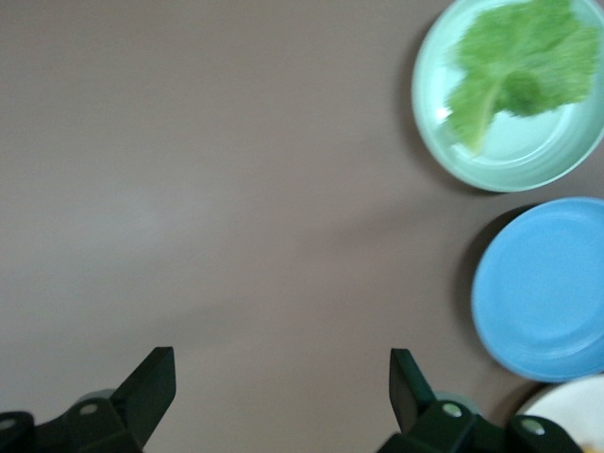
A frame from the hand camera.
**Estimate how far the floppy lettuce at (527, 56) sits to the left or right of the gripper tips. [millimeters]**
222 mm right.

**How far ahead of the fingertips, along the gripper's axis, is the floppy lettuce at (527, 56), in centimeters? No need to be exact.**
20 cm.

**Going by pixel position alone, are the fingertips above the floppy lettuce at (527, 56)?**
No.

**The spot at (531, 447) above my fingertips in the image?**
No.

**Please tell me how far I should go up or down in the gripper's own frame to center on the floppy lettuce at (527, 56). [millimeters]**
212 mm up.

